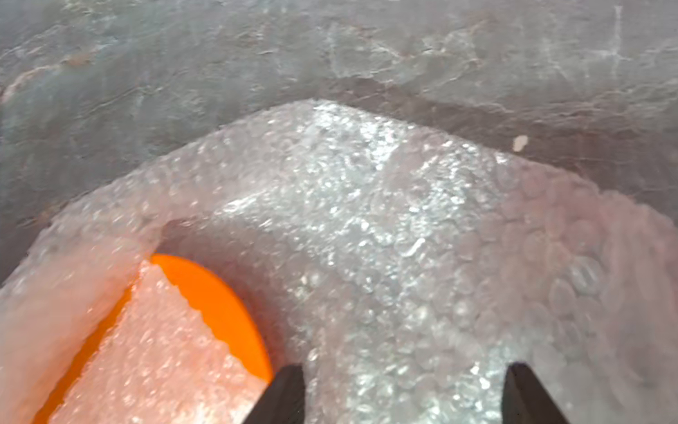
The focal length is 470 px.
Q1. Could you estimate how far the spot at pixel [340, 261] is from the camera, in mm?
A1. 202 mm.

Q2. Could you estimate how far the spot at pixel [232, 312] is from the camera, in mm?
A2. 205 mm.

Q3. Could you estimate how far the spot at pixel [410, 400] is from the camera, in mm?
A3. 177 mm.

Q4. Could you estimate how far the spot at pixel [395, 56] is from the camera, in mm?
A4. 220 mm.

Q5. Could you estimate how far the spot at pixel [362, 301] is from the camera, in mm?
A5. 194 mm.

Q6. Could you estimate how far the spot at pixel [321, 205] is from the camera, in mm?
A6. 207 mm.

